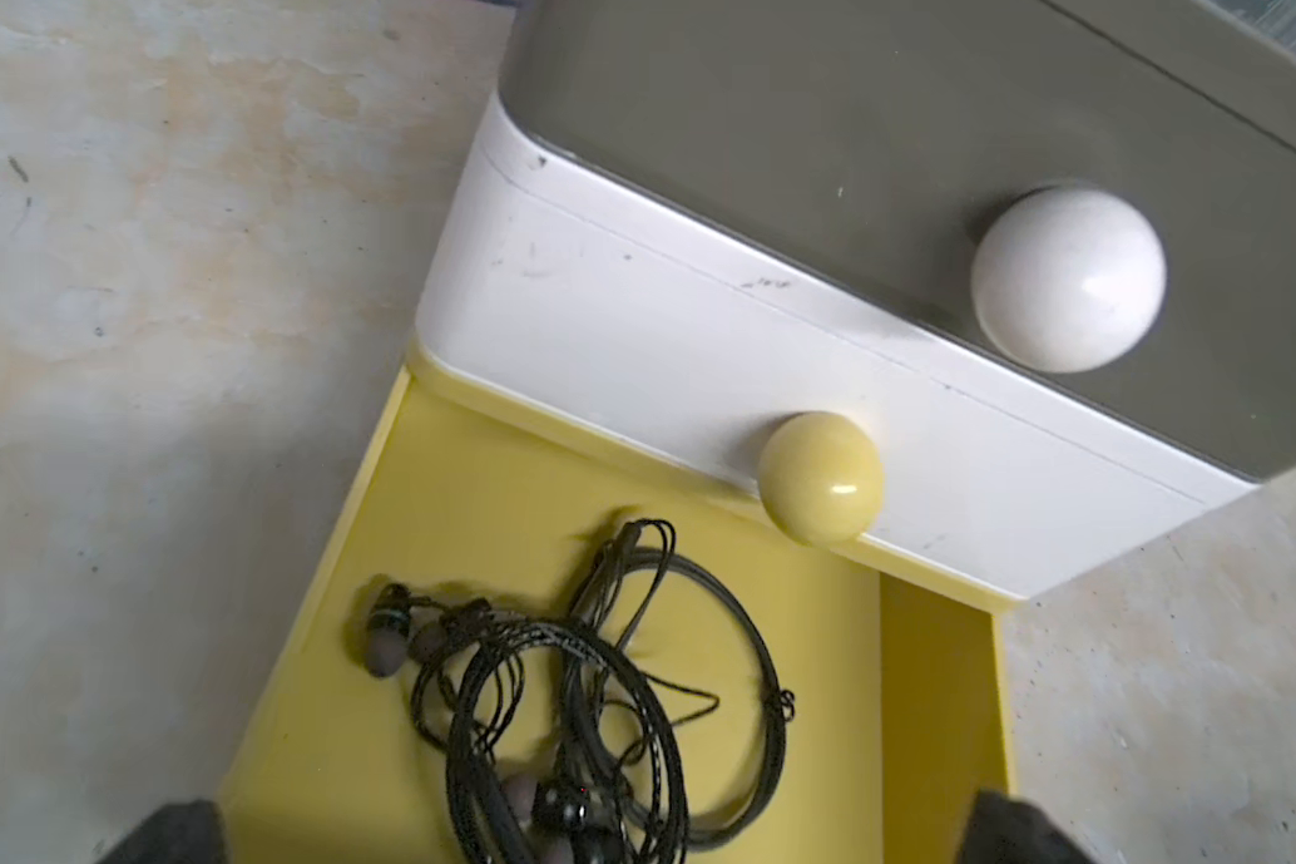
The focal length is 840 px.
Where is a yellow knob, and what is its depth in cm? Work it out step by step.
Position in the image: (820, 464)
Edge pixels: (758, 479), (883, 479)
Span in pixels = 883 - 758 = 125 px
Physical span ~ 2.7 cm
Distance = focal length * physical span / span in pixels = 840 * 2.7 / 125 = 18.1 cm
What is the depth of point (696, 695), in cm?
27.2
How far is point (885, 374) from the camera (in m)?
0.181
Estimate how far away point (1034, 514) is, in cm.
21.2
